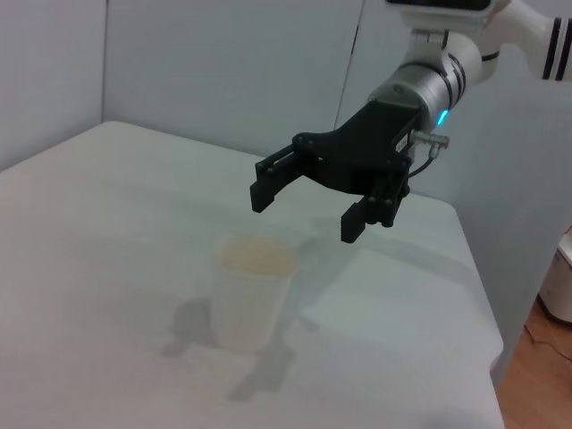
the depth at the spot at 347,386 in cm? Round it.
44 cm
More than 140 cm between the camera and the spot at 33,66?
no
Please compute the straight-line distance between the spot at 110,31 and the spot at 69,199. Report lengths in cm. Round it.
35 cm
